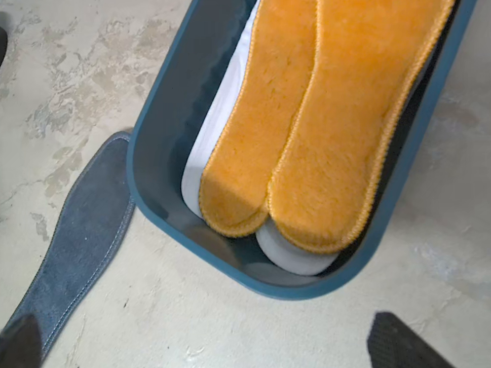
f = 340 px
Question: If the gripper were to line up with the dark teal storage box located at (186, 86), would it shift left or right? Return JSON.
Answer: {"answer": "left"}

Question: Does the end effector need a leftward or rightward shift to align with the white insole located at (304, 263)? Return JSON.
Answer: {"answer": "right"}

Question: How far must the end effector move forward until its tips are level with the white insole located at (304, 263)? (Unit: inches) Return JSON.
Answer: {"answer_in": 3.7}

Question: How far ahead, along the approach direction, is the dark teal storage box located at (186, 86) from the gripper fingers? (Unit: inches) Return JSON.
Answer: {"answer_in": 7.5}

